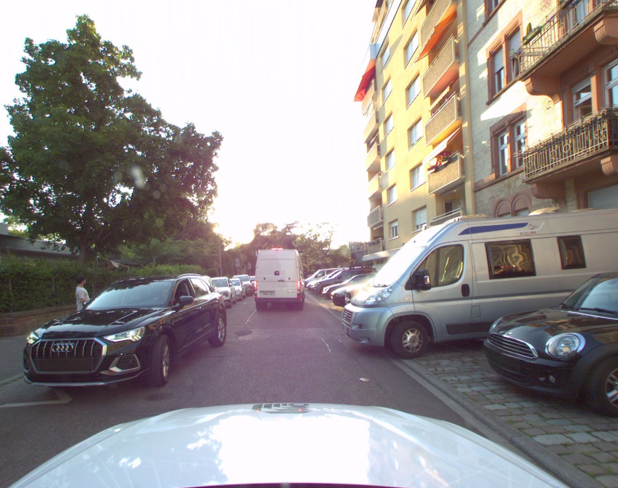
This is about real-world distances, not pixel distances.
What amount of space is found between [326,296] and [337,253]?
162ft

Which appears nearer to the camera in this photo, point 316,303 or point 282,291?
point 282,291

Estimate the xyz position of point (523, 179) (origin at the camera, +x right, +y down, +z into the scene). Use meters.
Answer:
(7.72, -2.29, 13.87)

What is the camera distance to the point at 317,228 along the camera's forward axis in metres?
68.4

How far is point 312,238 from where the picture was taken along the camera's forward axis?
220 feet

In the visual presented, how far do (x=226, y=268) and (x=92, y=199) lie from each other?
35.0 m

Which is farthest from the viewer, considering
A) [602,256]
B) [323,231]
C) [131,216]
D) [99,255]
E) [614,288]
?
[323,231]

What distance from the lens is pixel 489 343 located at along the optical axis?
190 inches

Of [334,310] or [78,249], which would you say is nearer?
[334,310]

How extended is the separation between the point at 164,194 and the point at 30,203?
620cm

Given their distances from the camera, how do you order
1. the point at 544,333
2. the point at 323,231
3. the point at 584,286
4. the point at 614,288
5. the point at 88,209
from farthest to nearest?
the point at 323,231
the point at 88,209
the point at 584,286
the point at 614,288
the point at 544,333

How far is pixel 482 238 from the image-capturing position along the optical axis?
6.64 meters

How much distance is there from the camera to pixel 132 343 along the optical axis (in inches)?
169

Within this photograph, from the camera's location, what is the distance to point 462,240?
21.6 feet

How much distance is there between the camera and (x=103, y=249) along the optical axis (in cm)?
1675

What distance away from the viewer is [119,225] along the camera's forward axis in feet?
46.9

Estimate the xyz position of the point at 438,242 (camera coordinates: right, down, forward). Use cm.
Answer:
(229, 0, 660)

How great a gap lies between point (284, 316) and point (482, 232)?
25.6 ft

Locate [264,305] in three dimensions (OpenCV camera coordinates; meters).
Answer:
(-1.99, 2.65, 14.92)

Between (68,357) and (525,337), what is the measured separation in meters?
5.45

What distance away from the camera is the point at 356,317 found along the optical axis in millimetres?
6579

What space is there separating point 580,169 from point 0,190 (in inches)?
954
